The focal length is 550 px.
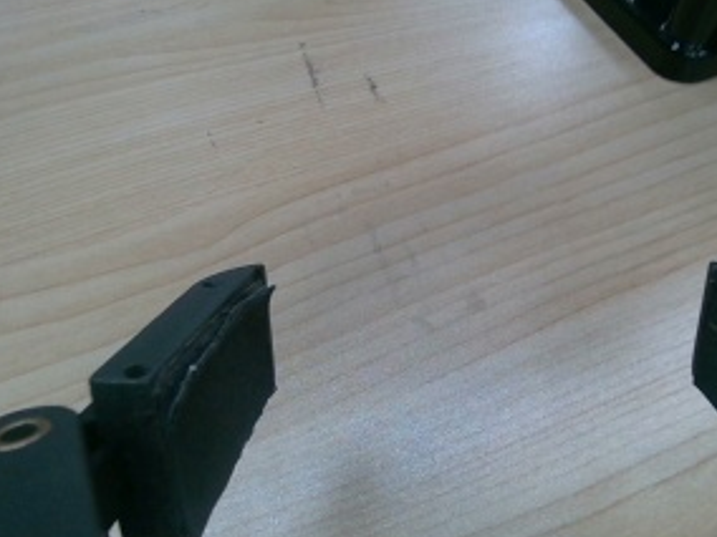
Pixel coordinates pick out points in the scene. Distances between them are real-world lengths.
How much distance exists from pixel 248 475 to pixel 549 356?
8.6cm

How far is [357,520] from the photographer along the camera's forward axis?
0.136m

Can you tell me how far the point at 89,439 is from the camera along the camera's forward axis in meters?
0.069

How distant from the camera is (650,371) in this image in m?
0.143

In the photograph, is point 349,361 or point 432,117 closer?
point 349,361

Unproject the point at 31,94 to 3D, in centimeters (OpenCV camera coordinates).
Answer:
(-13.1, -7.1, 23.7)

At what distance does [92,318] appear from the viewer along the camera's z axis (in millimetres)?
177

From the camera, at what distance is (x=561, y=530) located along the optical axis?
127 millimetres

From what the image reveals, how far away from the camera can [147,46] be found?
0.246 m

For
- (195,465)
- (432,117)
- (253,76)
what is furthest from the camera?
(253,76)

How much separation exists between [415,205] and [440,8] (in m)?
0.110

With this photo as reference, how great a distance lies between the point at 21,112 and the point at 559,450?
23.4cm

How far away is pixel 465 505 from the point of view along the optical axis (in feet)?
0.438

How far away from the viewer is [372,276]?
0.171 meters

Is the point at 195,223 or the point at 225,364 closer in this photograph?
the point at 225,364

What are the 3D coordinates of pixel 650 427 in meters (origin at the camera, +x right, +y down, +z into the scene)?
(0.076, 0.042, 0.135)

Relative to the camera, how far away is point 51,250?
0.634 feet

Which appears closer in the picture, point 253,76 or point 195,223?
point 195,223

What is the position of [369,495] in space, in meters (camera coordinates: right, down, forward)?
(0.003, 0.057, 0.138)

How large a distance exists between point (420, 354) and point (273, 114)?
0.113 m

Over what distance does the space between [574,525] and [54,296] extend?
6.52 inches

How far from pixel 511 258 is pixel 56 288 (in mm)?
144

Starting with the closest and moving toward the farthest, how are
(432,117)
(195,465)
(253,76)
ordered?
(195,465), (432,117), (253,76)
